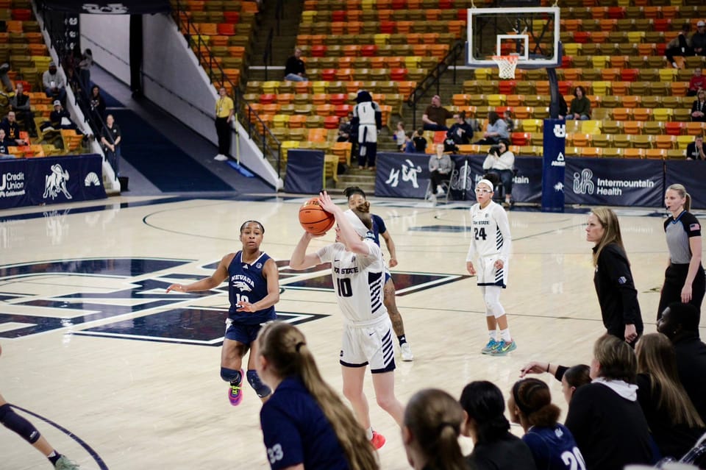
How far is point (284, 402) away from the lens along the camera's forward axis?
398cm

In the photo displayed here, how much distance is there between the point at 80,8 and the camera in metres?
29.7

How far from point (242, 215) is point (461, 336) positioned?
1201 cm

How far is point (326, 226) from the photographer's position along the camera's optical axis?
685cm

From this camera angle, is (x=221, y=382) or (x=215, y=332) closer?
(x=221, y=382)

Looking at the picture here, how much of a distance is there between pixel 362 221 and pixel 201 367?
297cm

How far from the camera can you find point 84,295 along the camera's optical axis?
516 inches

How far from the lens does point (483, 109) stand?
27.7 m

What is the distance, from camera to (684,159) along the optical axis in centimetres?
2372

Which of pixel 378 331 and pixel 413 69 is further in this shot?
pixel 413 69

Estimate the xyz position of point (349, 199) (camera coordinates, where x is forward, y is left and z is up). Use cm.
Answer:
(789, 3, 27)

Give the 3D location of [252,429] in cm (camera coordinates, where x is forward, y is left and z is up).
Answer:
(770, 76, -147)

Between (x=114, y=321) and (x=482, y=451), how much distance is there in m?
8.07

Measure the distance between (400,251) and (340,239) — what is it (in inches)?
401

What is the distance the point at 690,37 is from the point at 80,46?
1958 centimetres

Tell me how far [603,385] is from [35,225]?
16579 millimetres

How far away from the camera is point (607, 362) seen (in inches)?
202

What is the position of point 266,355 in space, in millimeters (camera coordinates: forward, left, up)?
(4113, 350, -488)

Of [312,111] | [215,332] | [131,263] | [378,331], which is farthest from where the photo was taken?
[312,111]

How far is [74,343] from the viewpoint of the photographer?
10.4 m

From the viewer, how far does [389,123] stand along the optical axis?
2862 centimetres

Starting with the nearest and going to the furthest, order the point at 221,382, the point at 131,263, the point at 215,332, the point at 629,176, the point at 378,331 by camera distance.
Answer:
the point at 378,331 → the point at 221,382 → the point at 215,332 → the point at 131,263 → the point at 629,176
